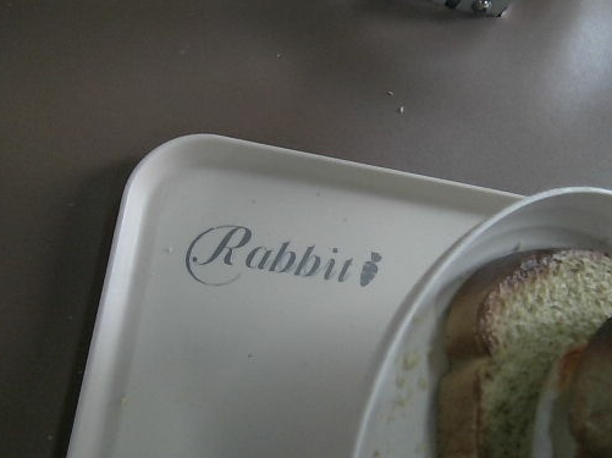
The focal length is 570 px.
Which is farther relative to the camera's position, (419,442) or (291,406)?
(291,406)

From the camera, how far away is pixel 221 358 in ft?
0.78

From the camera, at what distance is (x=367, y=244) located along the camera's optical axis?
10.50 inches

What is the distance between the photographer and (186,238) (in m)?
0.25

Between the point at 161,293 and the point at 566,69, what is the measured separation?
0.26 metres

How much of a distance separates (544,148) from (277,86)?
0.15 m

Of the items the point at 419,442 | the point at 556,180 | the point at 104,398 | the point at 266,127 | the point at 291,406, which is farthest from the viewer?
the point at 556,180

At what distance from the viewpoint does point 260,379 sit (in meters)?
0.24

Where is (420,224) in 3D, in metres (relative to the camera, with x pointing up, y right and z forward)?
(0.002, 0.056, 0.277)

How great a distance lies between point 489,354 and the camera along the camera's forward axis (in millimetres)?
167

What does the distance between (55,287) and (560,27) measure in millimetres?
308

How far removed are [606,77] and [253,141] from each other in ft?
0.71

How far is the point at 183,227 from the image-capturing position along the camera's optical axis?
247 millimetres

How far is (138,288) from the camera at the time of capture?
0.769 feet

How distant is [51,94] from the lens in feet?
0.82

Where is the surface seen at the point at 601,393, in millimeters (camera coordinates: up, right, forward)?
(-43, 77, 150)

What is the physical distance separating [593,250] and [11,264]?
216 millimetres

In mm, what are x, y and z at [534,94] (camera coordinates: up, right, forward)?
(75, 127, 317)

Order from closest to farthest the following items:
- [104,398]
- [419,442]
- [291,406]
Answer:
1. [419,442]
2. [104,398]
3. [291,406]

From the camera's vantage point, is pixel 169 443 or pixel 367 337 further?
pixel 367 337

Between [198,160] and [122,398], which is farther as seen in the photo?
[198,160]

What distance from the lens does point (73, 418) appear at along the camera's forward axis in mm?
219
